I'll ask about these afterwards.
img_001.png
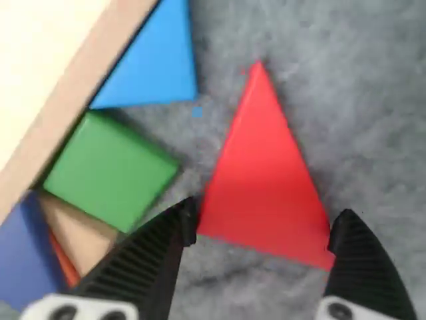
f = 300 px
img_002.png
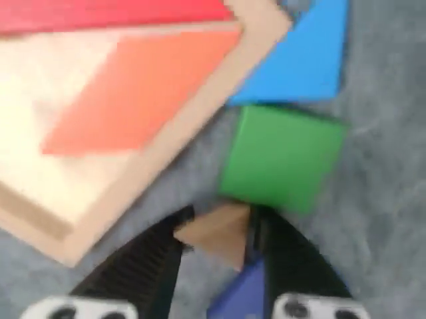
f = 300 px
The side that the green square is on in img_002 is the right.
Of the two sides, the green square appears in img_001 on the left.
